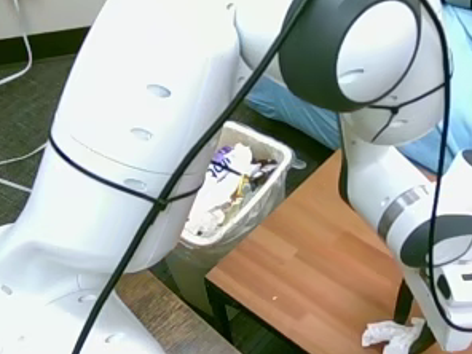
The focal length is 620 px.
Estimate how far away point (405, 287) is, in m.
0.95
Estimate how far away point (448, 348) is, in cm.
82.2
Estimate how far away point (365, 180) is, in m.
0.77
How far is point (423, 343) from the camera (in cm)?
89.9
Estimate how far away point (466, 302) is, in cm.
79.0
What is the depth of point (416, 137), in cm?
57.5
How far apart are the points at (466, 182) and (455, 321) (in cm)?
19.0
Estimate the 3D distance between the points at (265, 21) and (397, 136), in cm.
21.4
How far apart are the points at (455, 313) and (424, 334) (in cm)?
11.0
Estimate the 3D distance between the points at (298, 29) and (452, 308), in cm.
53.7
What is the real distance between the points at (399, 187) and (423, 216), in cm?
5.1
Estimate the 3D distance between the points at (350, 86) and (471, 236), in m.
0.41
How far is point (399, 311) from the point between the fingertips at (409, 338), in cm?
4.3
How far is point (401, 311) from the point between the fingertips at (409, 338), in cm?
4.4
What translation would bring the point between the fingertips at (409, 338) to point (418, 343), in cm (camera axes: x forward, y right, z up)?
-5.3, 0.5, 0.7
